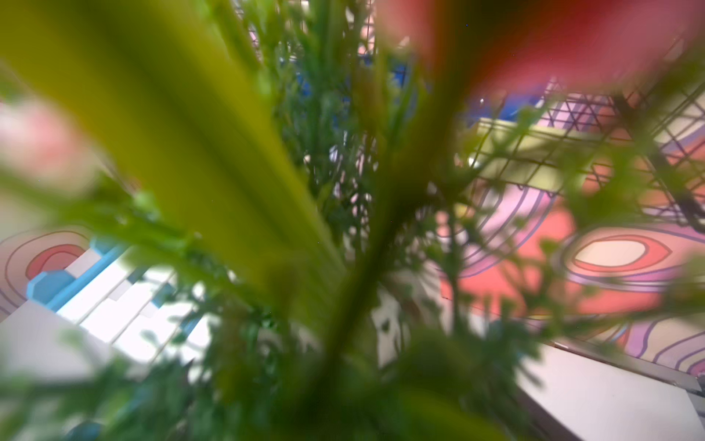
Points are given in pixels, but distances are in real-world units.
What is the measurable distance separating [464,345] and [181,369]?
0.10 meters

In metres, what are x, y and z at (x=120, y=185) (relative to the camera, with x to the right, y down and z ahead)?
(-0.065, -0.010, 0.072)

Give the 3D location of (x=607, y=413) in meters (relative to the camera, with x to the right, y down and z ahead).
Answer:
(0.387, 0.265, 0.362)

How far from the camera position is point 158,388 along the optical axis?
0.234 feet

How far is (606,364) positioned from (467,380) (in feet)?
1.75

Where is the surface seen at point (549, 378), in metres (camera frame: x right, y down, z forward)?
(0.325, 0.234, 0.390)

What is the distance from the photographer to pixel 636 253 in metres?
0.30

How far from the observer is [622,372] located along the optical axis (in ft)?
1.30

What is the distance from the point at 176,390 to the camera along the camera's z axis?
0.249 ft

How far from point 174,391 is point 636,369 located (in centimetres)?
64.3

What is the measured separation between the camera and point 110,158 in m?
0.06

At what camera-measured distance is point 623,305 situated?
0.36 m

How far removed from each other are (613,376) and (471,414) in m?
0.54

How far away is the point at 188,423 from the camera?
0.235 ft

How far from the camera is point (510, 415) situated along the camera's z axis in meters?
0.07

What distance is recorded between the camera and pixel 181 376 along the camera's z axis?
7.9cm
